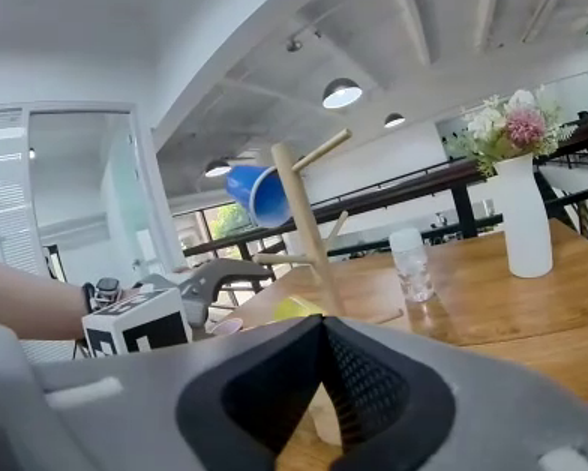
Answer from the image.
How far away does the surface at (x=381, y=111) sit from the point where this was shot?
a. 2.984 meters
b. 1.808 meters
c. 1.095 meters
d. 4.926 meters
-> d
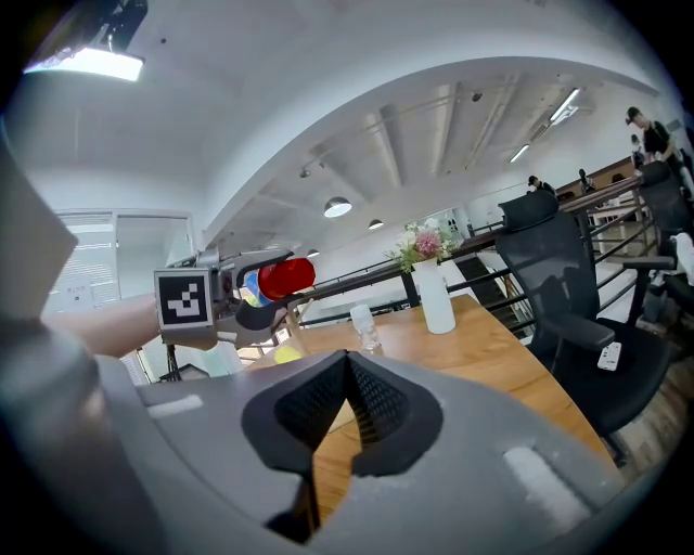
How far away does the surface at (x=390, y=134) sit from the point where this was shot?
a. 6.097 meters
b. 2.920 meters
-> b
